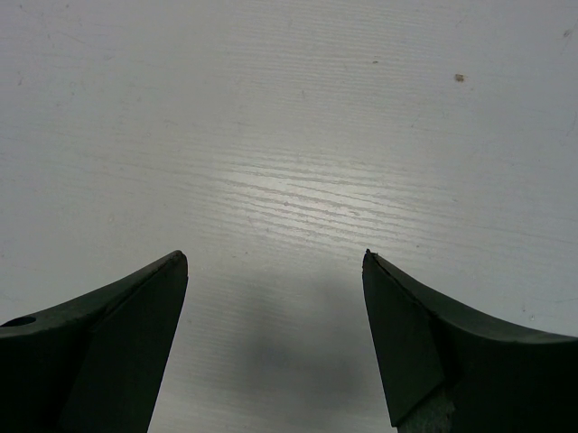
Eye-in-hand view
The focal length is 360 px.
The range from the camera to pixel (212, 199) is 23.7 centimetres.
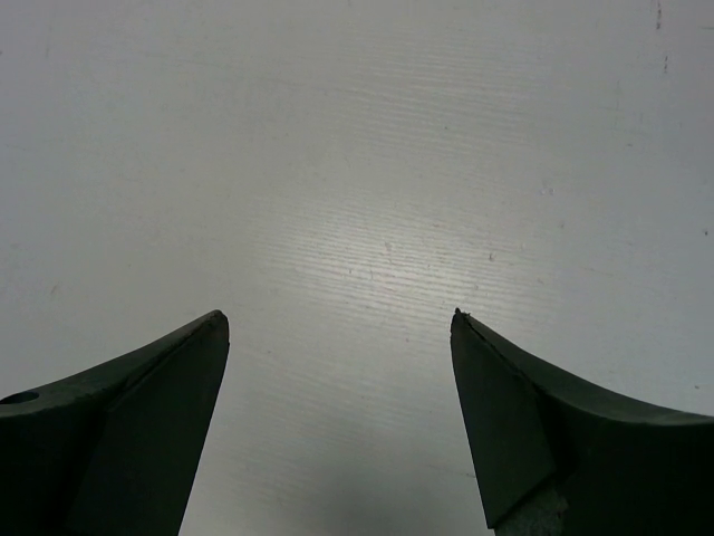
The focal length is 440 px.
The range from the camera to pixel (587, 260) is 26.3 centimetres.
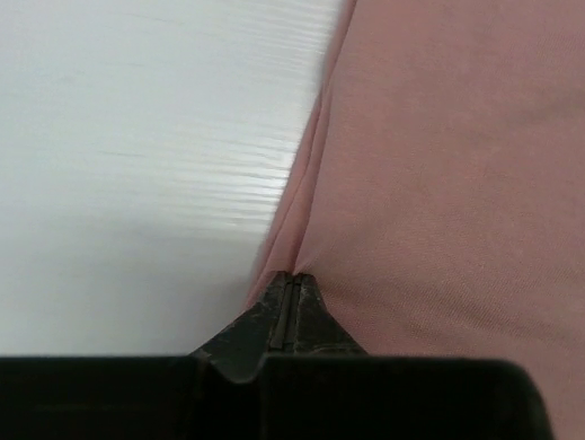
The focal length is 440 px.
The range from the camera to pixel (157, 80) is 16.9 centimetres.
